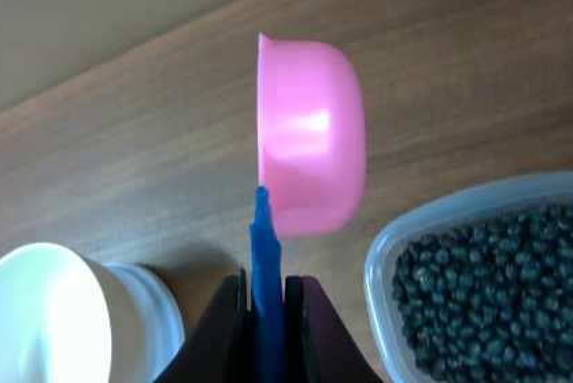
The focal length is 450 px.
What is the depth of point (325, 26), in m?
0.43
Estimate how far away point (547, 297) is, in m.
0.25
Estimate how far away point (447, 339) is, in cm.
26.2
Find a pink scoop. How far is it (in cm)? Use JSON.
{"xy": [311, 115], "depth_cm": 13.1}
